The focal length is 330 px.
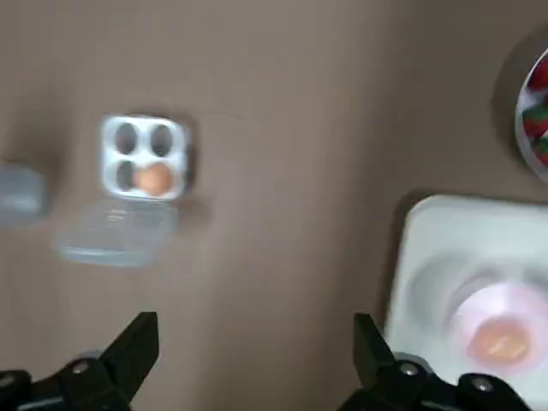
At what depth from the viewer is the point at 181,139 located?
411mm

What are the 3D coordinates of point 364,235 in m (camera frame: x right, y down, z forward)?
(0.115, 0.032, 0.429)

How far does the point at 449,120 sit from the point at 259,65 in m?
0.240

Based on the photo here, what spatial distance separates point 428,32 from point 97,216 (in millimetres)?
486

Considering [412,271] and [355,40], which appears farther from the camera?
[412,271]

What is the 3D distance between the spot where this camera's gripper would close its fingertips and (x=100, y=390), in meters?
0.083

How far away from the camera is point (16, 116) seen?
45.5 cm

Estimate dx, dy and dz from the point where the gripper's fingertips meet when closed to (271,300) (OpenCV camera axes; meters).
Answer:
(0.003, 0.073, 0.302)

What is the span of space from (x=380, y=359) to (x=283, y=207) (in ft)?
1.097

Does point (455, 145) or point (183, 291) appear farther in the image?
point (183, 291)

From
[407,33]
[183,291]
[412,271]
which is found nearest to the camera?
[407,33]

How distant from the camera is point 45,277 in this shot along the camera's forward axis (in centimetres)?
49.3

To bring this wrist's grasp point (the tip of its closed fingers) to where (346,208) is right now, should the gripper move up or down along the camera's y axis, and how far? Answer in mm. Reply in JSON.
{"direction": "up", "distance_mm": 53}

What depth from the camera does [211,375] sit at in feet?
1.602

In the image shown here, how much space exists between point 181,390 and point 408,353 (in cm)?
33.7

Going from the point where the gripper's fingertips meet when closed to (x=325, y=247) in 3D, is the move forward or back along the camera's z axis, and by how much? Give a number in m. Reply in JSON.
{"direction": "forward", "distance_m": 0.282}

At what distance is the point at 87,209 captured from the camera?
467mm

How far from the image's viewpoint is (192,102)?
16.74 inches

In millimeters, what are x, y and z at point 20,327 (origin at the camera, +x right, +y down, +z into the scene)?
(-397, 182, 512)

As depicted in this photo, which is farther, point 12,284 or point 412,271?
point 12,284

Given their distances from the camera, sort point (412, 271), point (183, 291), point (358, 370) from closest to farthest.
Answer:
point (358, 370) → point (412, 271) → point (183, 291)

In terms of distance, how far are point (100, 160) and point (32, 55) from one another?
0.162 metres

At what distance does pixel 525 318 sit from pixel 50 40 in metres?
0.683

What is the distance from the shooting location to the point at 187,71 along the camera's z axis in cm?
42.0

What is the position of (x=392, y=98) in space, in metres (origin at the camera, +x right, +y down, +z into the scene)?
(0.141, -0.134, 0.398)

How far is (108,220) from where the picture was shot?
0.449 m

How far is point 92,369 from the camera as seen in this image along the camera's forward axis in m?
0.096
